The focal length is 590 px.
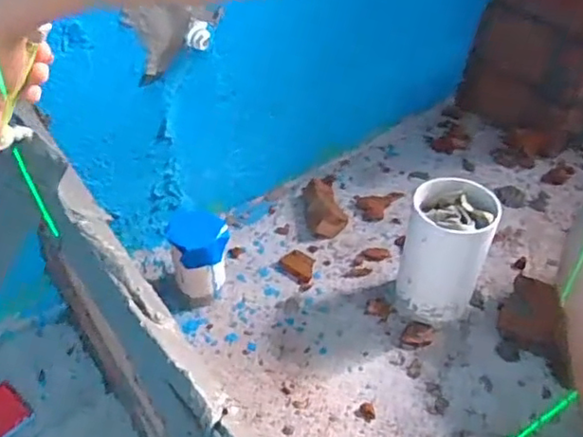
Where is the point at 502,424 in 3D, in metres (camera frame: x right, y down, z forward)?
(0.273, 0.266, 0.762)

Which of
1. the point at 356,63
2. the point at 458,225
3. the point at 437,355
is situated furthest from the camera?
the point at 356,63

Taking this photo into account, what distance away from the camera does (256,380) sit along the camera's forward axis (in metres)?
0.802

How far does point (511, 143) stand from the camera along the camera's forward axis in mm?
1197

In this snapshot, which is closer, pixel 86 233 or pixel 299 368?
pixel 86 233

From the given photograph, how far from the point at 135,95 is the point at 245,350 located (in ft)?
1.255

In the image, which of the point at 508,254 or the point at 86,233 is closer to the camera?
the point at 86,233

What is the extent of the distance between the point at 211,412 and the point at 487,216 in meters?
0.497

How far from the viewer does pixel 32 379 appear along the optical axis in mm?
791

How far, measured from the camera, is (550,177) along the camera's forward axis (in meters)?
1.125

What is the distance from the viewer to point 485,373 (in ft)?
2.679

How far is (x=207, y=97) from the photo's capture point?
862 millimetres

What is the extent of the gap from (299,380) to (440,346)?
20.9 centimetres

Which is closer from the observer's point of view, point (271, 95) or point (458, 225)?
point (458, 225)

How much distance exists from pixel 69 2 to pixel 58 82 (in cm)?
38.7

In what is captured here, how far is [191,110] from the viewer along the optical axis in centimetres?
85.5

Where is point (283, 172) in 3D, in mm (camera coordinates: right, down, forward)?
(-14, -82, 1080)

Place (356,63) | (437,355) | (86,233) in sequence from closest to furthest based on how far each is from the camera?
1. (86,233)
2. (437,355)
3. (356,63)

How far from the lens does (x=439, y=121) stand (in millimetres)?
1224

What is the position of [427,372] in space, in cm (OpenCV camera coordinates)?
(18.8, 21.4, 81.8)

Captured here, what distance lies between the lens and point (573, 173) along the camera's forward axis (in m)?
1.132

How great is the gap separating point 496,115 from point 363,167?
31.3 centimetres

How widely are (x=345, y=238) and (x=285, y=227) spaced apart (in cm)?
10.4
